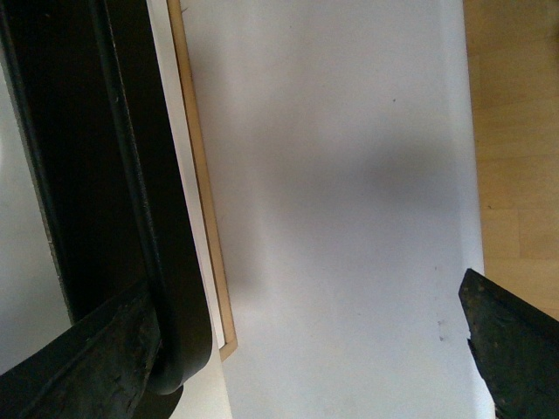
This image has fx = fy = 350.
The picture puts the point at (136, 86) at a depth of 8 cm.
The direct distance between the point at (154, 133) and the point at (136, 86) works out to 1 cm.
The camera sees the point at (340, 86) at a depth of 23 cm.
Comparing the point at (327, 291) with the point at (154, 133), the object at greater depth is the point at (327, 291).
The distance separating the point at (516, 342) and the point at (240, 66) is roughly 24 cm.
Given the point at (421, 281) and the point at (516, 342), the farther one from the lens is the point at (421, 281).
